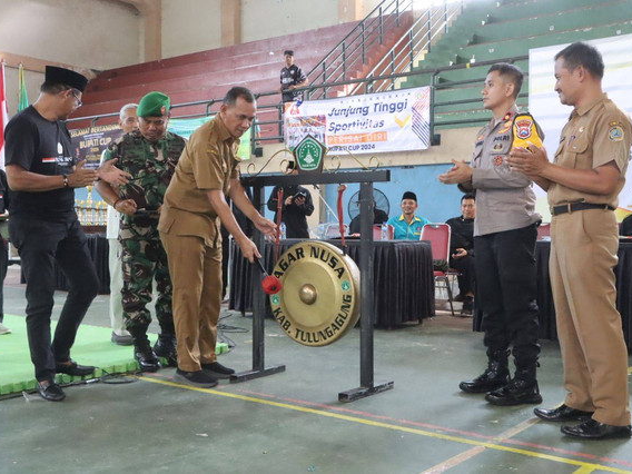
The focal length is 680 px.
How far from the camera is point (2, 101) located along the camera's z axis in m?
10.2

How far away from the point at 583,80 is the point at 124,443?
235 centimetres

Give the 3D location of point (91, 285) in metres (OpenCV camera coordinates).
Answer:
(-1.18, 0.25, 3.56)

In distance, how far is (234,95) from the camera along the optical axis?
11.2 ft

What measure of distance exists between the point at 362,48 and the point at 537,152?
10.4 metres

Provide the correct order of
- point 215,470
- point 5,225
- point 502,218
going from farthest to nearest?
point 5,225 > point 502,218 > point 215,470

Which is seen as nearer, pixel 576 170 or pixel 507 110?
pixel 576 170

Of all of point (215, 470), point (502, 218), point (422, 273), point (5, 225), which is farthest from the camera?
point (422, 273)

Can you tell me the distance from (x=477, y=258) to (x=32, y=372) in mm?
2428

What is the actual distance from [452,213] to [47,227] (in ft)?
24.5

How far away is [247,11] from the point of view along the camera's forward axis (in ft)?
58.2

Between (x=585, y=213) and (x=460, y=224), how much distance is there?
442 centimetres

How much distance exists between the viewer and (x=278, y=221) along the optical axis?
353 centimetres

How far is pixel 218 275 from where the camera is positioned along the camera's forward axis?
3.67 meters

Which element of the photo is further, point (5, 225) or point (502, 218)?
point (5, 225)

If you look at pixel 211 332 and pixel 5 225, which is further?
pixel 5 225

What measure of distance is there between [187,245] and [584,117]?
1.93m

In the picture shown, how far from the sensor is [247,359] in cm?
435

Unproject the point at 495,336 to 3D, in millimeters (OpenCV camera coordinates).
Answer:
(890, 493, 3392)

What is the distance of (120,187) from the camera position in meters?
3.88

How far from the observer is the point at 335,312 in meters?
3.35

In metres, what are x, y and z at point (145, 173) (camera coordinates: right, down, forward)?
(-1.00, -0.37, 3.96)

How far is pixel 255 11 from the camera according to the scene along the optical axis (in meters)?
17.5
